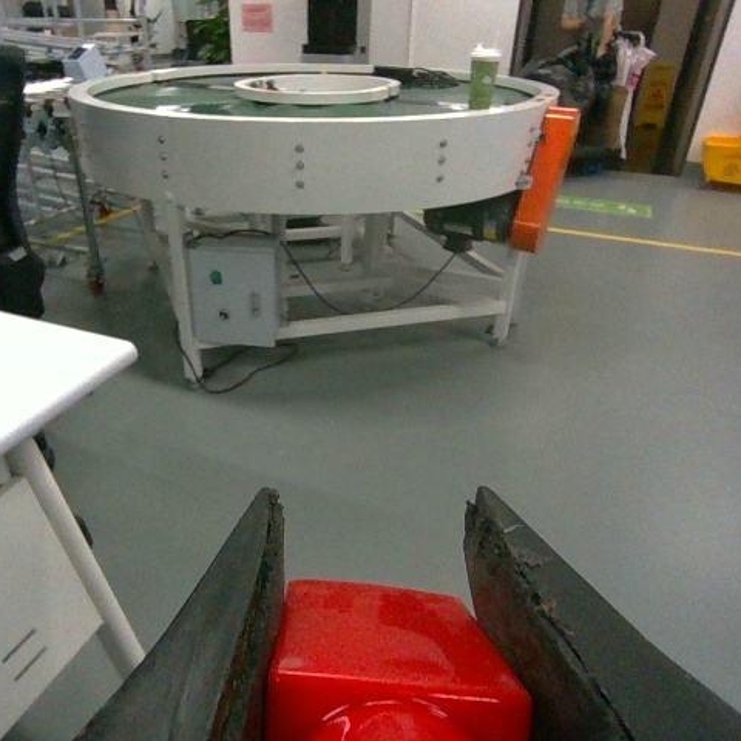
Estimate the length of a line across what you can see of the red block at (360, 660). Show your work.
Actual span ≈ 2.9 cm
Endpoints: (272, 660), (505, 660)
Span in pixels = 505 - 272 = 233 px
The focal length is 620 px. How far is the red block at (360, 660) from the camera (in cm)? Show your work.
Depth = focal length · actual span / span in pixels = 620 · 2.9 / 233 = 7.7 cm
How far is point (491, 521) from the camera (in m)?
0.092
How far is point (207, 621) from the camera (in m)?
0.070
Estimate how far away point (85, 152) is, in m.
1.906
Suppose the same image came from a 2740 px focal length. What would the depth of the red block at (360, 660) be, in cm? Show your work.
Depth = focal length · actual span / span in pixels = 2740 · 2.9 / 233 = 34.1 cm
